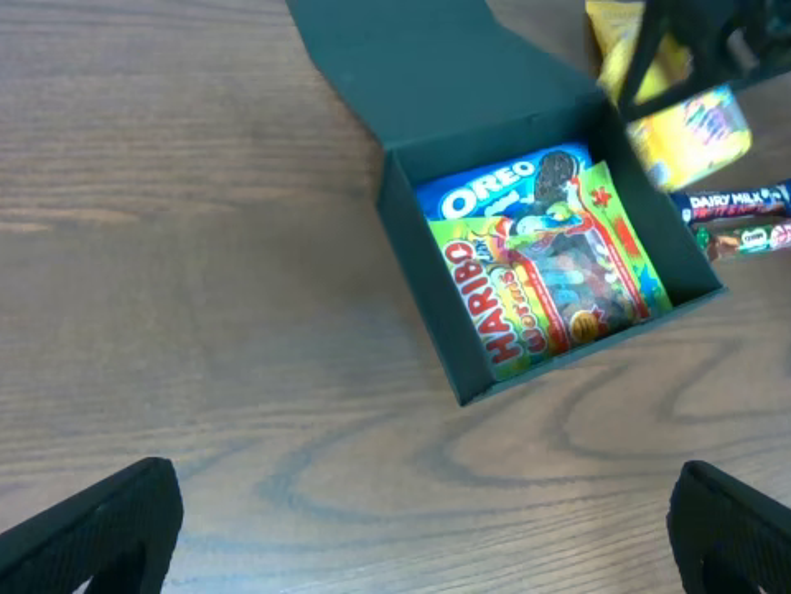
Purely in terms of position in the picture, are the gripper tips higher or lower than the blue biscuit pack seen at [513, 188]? lower
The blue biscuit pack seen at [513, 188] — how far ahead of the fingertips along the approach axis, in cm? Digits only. 37.3
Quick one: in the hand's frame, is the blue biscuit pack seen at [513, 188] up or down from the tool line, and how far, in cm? down: 4.4
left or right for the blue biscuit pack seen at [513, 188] right
